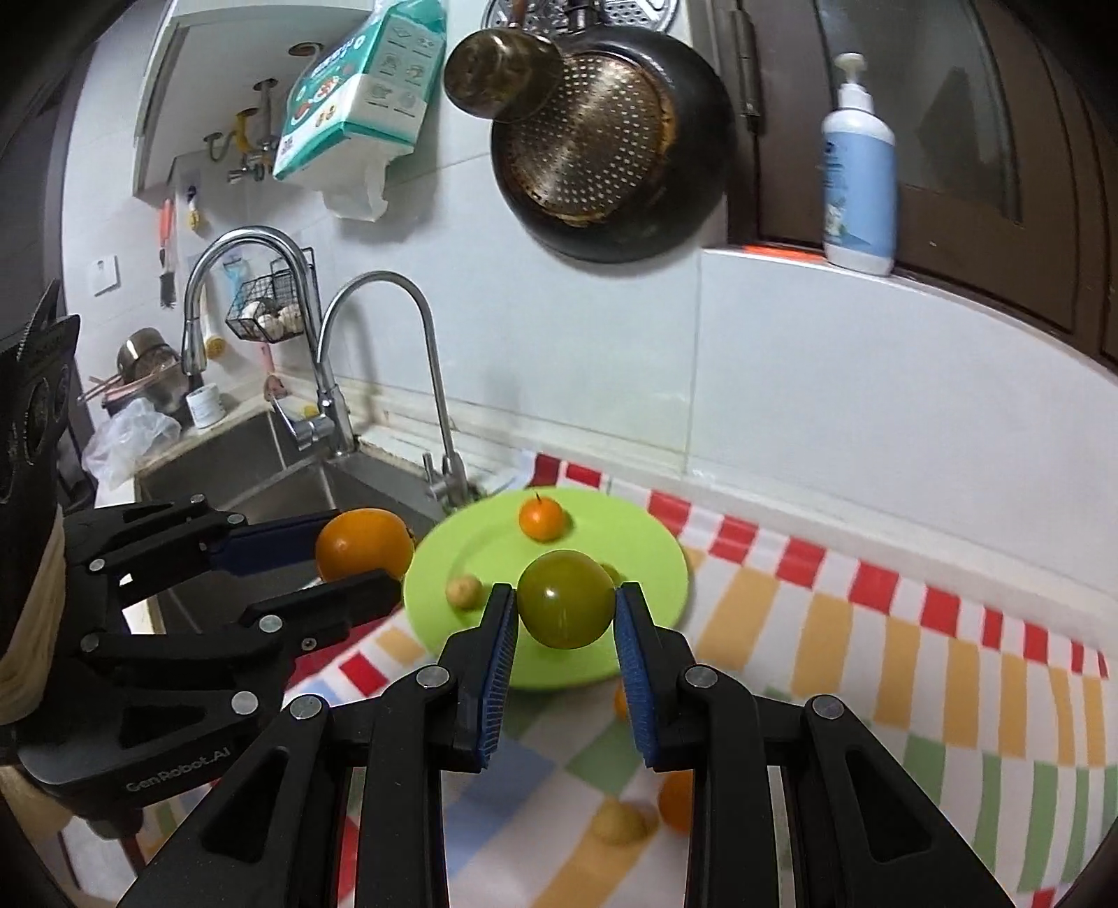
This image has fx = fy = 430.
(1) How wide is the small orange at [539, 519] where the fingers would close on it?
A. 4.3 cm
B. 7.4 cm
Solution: A.
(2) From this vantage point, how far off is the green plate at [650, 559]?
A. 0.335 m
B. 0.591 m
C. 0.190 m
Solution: A.
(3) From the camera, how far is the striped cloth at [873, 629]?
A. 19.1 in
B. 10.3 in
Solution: B.
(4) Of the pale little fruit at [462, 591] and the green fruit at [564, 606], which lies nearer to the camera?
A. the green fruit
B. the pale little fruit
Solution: A.
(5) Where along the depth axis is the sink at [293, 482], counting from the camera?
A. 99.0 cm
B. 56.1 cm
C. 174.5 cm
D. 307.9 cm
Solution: B.
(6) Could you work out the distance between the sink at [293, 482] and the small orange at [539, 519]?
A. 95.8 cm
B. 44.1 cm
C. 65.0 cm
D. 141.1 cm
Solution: B.
